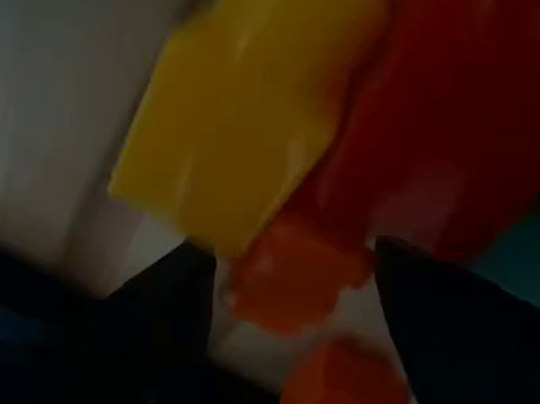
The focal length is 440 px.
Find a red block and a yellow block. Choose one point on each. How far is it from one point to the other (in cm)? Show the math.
Red block: pixel (475, 108), depth ≈ 6.4 cm
Yellow block: pixel (246, 93), depth ≈ 7.3 cm
Offset in the image plane ≈ 3.4 cm
Depth offset = 7.3 - 6.4 = 0.9 cm
Total distance = √(offset in the image plane² + depth offset²) = √(3.4² + 0.9²) = 3.5 cm
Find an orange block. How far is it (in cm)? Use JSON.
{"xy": [291, 291], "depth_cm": 9.4}
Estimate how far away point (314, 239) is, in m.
0.085
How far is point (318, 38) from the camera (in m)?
0.068
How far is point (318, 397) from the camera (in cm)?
13.2
